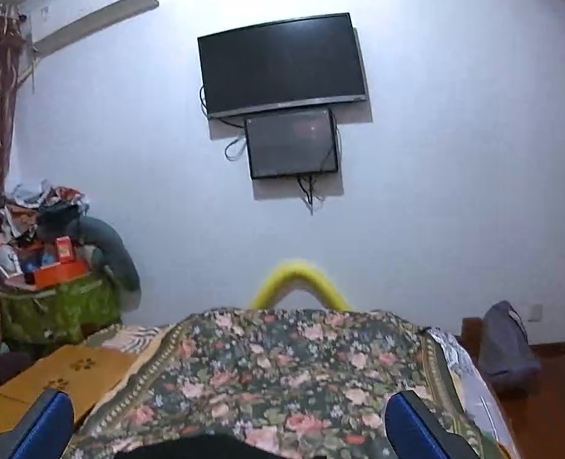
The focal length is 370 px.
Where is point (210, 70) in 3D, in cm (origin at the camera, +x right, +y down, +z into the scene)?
(-31.2, -77.1, 165.1)

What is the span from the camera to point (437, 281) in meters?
1.68

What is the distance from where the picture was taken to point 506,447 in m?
0.48

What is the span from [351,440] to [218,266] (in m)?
1.45

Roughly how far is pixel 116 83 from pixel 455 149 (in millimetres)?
1741

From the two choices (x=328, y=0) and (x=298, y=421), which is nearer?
(x=298, y=421)

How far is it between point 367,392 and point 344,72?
4.533ft

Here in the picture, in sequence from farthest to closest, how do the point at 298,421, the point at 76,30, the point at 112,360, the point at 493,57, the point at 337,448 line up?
the point at 76,30, the point at 493,57, the point at 112,360, the point at 298,421, the point at 337,448

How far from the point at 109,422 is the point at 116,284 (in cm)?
140.3

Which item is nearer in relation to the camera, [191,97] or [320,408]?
[320,408]

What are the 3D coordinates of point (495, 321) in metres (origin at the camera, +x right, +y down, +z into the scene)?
(1.020, 0.380, 1.521)

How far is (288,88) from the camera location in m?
1.61

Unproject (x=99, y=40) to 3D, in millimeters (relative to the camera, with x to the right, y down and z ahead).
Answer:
(-987, -1148, 1785)

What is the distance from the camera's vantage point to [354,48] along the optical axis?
1.53 meters

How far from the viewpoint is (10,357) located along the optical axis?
3.178ft

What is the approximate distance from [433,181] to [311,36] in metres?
0.85

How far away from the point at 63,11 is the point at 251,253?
1814 millimetres

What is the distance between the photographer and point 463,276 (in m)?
1.65

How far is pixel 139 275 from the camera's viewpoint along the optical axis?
1924 mm

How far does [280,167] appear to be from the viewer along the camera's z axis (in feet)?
5.41

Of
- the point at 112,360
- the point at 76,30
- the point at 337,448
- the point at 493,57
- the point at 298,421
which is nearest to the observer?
the point at 337,448

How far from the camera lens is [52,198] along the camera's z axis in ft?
5.72
